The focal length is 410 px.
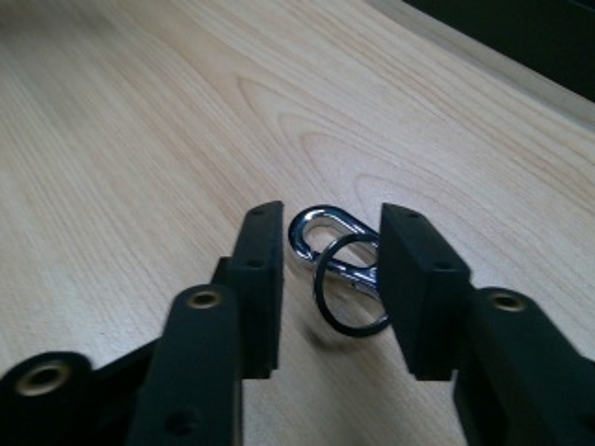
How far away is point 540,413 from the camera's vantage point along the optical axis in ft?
0.153

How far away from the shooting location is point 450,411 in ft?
0.344

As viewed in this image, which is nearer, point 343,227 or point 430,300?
point 430,300

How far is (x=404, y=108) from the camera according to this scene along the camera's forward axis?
162 millimetres

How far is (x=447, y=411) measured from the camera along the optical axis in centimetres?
10.5

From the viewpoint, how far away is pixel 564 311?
0.116 m

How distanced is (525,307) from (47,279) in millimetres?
140

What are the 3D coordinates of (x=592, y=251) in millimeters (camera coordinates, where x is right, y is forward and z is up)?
(92, 124, -9)

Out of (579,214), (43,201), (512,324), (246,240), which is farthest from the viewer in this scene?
(43,201)

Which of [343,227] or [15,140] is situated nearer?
[343,227]

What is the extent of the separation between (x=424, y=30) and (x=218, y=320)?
0.175 metres

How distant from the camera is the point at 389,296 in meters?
0.089

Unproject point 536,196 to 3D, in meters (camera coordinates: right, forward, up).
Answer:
(0.081, 0.136, 0.009)

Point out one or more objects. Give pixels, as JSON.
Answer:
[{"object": "key ring", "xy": [348, 296]}]

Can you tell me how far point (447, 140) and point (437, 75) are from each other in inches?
1.43

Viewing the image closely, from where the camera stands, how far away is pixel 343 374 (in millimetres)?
112

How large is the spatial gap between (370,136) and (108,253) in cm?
10.4

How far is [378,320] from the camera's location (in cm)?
11.7
